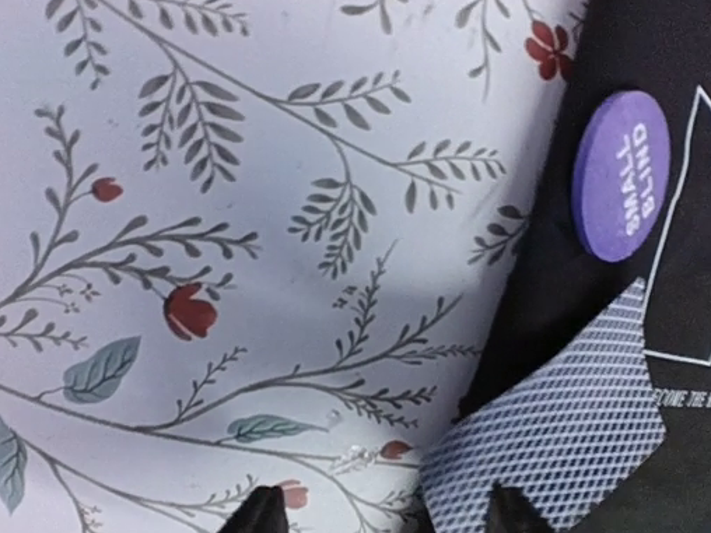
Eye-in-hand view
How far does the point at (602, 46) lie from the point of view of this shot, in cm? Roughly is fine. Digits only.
11
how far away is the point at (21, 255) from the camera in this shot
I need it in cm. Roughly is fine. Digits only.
9
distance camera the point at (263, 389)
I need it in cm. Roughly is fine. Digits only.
11
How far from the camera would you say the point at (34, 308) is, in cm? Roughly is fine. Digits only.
9
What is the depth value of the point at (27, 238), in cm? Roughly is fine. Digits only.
9
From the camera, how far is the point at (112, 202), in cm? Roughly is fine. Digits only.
9
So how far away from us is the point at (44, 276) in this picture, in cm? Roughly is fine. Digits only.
9
